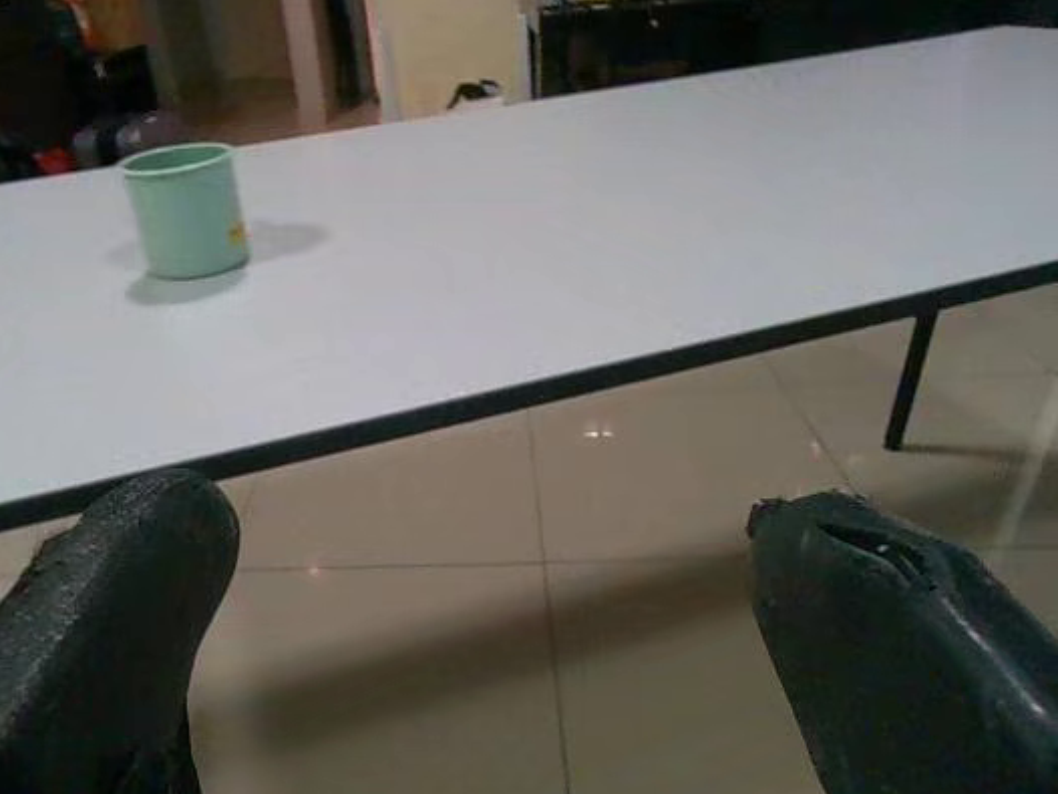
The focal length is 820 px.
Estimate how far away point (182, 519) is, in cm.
8.2
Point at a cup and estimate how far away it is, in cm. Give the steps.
Pixel: (188, 208)
Edge pixels: (137, 220), (240, 202)
Size in the image = √((240 - 137)² + (220 - 202)²) = 105 px
Actual size ≈ 6.4 cm
Depth = focal length × actual size / size in the image = 820 × 6.4 / 105 = 50.0 cm
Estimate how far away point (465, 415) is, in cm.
36.5
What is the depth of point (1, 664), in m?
0.06
